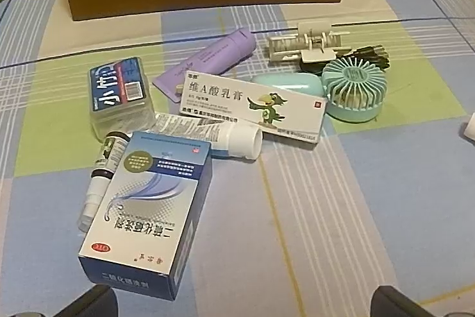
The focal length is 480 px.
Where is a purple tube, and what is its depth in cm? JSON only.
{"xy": [218, 57], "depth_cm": 47.5}
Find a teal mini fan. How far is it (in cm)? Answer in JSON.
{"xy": [352, 86], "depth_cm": 42.8}
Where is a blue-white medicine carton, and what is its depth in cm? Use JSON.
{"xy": [145, 214], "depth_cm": 32.2}
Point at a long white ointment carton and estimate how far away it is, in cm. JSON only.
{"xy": [254, 105], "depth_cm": 40.9}
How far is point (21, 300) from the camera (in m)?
0.32
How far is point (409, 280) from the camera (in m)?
0.34
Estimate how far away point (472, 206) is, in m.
0.38
